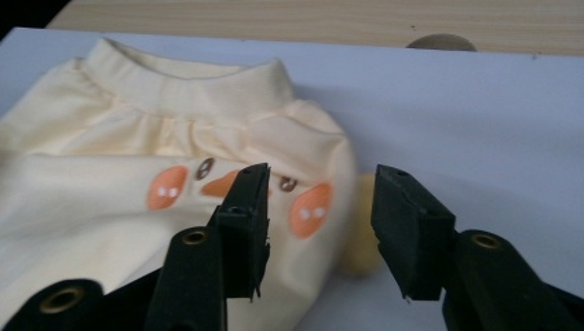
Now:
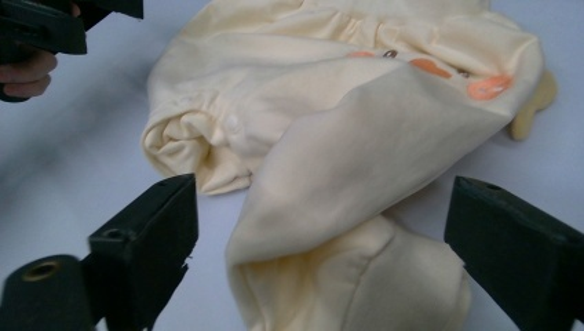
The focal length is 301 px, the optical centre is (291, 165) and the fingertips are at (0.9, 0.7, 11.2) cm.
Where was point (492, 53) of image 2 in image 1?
[306, 160]
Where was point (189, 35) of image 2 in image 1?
out of view
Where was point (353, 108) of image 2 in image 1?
out of view
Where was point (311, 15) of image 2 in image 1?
[116, 123]
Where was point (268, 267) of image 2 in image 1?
out of view
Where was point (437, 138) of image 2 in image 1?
out of view
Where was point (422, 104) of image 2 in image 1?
out of view
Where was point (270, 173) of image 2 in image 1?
out of view
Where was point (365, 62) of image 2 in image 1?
[133, 230]
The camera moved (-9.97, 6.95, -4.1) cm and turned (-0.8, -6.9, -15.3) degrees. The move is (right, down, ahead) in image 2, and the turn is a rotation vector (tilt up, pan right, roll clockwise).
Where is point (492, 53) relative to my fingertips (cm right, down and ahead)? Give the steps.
Match in image 1: (306, 160)
Lens distortion: small
Without the rotation = (306, 160) rotated by (0.8, 6.9, 15.3) degrees = (344, 165)
Disparity in x = 344 - 492 = -148 px
Pixels from centre = 344 - 291 = 53 px
Depth = (focal length · move right - pixels from centre · move ahead) / disparity = (301 · (-9.97) - 53 · (-4.1)) / (-148) = (-3000.97 - (-217.3)) / (-148) = -2783.67 / (-148) = 18.8 cm
Right of the camera ≈ 12.7 cm
Down from the camera ≈ -7.1 cm
Offset = (right, down, depth) - fingertips = (12.7, -7.1, 18.8) - (0.9, 0.7, 11.2) = (11.8, -7.8, 7.6) cm
If I closed now, would that point be between the fingertips? no
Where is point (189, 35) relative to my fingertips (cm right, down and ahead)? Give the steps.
Match in image 1: out of view, so can't triangulate
Depth ≈ 29.9 cm
Right of the camera = (x - centre x) · depth / focal length = (189 - 291) · 29.9 / 301 = -10.1 cm
Down from the camera = (y - centre y) · depth / focal length = (35 - 165) · 29.9 / 301 = -12.9 cm
Offset = (right, down, depth) - fingertips = (-10.1, -12.9, 29.9) - (0.9, 0.7, 11.2) = (-11.0, -13.6, 18.7) cm
If I closed now, would that point be between the fingertips? no
